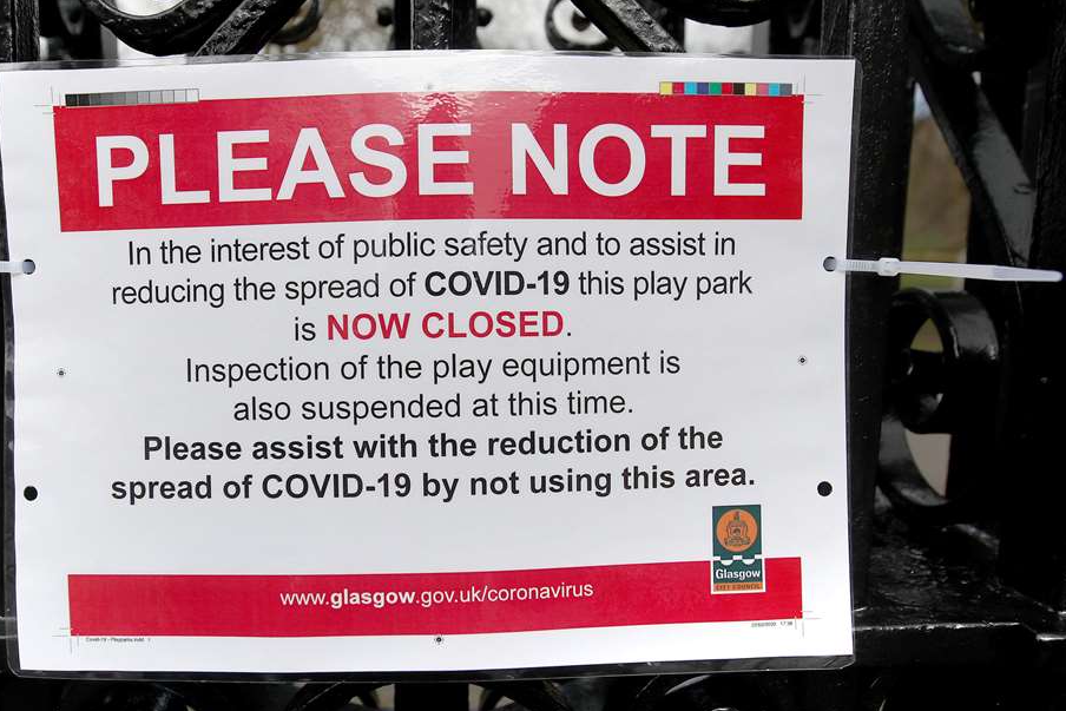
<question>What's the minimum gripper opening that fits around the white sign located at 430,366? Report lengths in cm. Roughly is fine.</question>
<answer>30 centimeters</answer>
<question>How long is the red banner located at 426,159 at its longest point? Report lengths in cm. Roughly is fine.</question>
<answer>26 centimeters</answer>
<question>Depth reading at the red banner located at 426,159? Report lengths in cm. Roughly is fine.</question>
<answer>37 centimeters</answer>
